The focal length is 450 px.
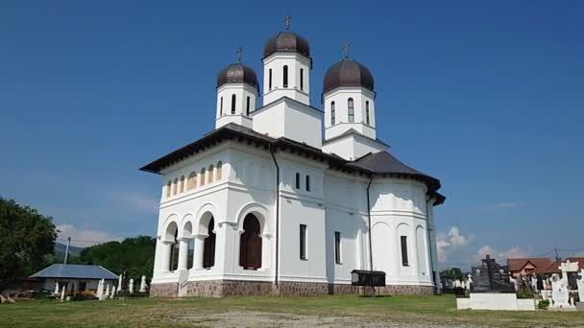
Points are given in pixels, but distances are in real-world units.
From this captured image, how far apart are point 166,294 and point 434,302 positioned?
12694 millimetres

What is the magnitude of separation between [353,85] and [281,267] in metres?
16.3

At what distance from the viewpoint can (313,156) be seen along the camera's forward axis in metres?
23.8

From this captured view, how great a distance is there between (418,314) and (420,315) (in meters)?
0.34

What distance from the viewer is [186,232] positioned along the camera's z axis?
22.5 metres

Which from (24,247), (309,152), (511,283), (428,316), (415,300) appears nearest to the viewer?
(428,316)

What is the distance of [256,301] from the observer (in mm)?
16359

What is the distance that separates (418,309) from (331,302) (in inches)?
160

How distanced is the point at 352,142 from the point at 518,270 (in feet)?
167

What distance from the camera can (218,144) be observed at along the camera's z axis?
21.2 m

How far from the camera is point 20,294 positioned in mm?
37344

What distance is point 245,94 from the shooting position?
31875 millimetres

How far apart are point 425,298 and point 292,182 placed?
8.58 meters

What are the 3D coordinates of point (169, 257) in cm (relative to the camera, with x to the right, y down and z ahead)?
(-656, 502, 2411)

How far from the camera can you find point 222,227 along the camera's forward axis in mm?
20094

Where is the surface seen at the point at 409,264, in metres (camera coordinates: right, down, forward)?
(7.01, 5.98, 26.81)

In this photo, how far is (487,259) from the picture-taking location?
15258mm

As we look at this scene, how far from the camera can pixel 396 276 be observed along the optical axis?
26125 millimetres

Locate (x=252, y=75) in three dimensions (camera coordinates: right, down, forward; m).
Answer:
(-2.90, -6.47, 32.75)

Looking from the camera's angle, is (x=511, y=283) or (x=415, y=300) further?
(x=415, y=300)

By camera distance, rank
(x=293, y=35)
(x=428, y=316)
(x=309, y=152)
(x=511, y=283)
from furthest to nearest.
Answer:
(x=293, y=35) → (x=309, y=152) → (x=511, y=283) → (x=428, y=316)

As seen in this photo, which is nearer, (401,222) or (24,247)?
(401,222)
